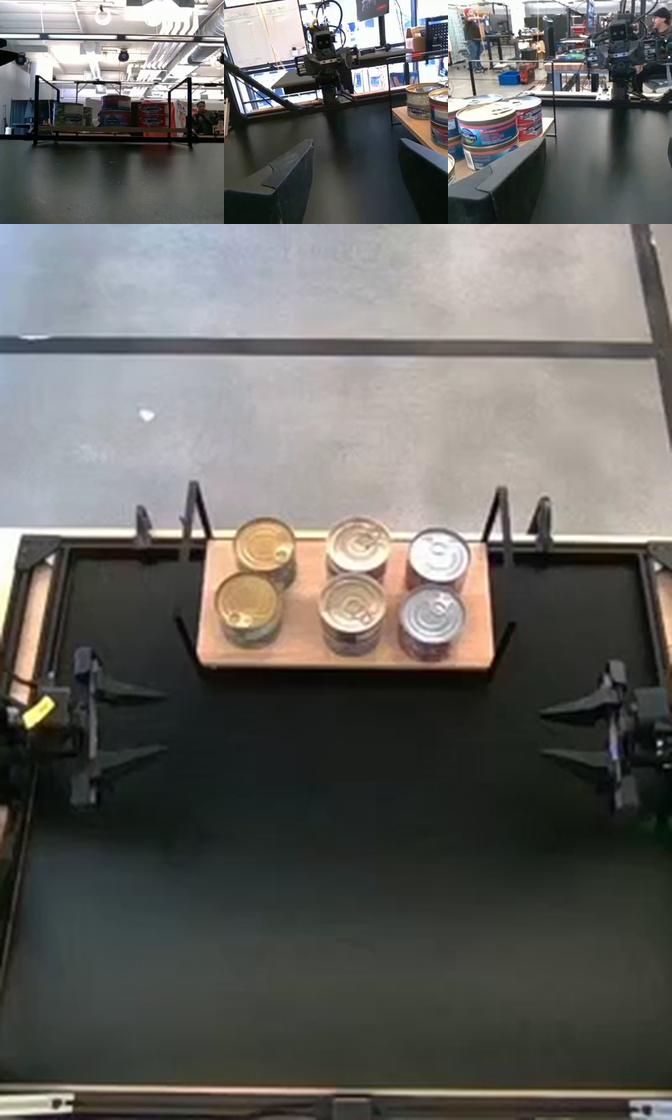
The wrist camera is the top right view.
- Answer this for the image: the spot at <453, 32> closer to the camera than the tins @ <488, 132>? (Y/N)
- N
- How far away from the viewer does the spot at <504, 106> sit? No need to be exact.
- 39 centimetres
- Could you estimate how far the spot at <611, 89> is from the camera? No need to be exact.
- 84 centimetres
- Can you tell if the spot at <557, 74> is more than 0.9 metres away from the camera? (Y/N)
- Y
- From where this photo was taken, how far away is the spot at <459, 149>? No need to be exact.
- 39 centimetres
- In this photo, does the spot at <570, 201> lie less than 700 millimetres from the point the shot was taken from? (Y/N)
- Y
